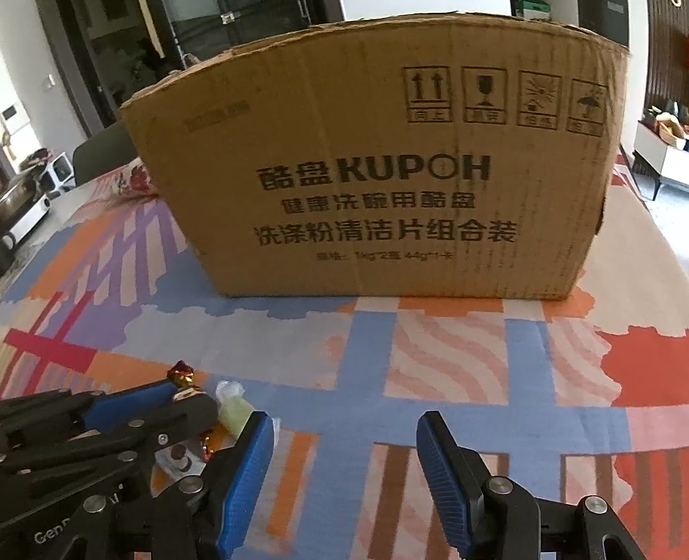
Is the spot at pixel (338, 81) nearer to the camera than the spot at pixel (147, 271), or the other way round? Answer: The spot at pixel (338, 81).
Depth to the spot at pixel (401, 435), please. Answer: 5.6 in.
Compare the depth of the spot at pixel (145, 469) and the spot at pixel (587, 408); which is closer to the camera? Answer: The spot at pixel (145, 469).
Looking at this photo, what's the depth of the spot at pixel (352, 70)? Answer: 4.4 in.
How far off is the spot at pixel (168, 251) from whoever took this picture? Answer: 12.1 in.
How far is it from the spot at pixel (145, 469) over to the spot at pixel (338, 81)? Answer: 6.1 in.
